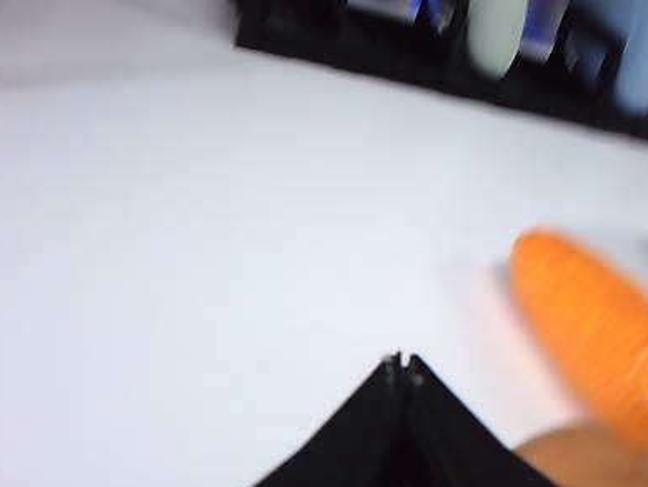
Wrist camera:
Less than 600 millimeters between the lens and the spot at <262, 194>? yes
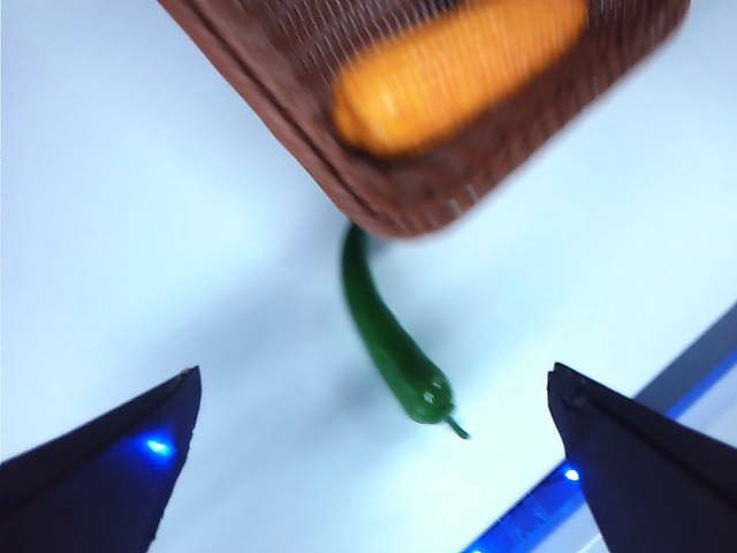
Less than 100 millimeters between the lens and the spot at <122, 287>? no
